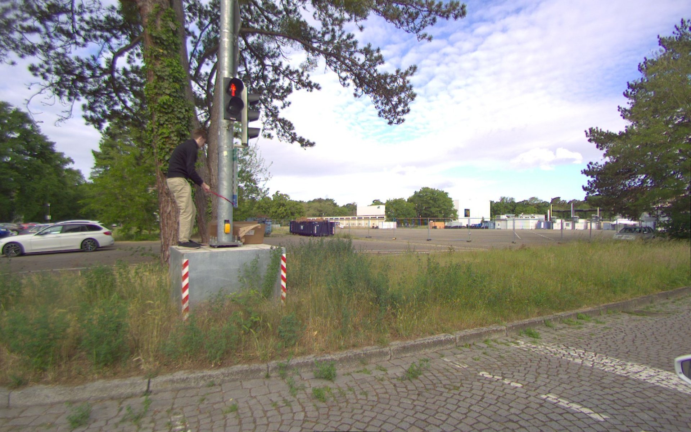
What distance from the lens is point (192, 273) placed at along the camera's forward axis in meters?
4.52

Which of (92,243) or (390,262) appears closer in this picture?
(390,262)

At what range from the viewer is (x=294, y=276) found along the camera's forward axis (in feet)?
23.1

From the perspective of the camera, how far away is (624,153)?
1063 inches

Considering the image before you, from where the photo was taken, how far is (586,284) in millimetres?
7630

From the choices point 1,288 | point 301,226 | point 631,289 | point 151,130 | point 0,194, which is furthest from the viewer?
point 0,194

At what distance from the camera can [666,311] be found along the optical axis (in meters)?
6.52

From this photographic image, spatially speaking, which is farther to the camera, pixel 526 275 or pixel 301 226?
pixel 301 226

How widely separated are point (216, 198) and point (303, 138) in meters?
10.1

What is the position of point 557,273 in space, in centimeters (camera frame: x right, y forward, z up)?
(513, 868, -129)

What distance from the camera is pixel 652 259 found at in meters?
9.68

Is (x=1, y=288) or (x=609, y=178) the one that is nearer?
(x=1, y=288)

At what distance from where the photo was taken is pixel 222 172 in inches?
209

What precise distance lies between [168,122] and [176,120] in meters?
0.17

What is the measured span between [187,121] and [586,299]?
29.8 feet

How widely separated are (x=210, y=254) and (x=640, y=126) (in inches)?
1200

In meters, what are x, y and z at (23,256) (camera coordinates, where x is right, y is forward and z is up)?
(-13.63, 14.85, -1.53)

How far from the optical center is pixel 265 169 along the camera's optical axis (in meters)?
31.9

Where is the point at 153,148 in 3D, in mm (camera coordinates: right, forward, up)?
(-4118, 7489, 1416)

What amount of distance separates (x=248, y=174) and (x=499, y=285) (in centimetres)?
2503

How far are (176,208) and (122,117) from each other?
10341 mm

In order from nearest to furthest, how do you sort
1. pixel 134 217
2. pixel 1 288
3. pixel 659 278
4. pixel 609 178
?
pixel 1 288, pixel 659 278, pixel 134 217, pixel 609 178

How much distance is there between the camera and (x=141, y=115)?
7.64 metres
